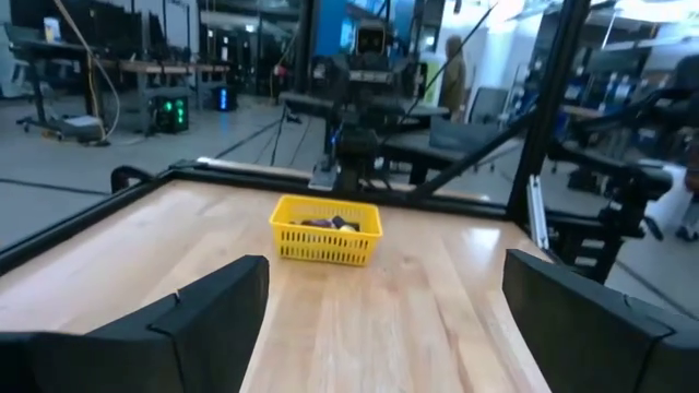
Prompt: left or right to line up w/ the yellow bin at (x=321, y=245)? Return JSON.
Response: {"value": "left"}

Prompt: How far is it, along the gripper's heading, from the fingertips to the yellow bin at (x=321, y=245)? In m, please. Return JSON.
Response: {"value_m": 0.331}

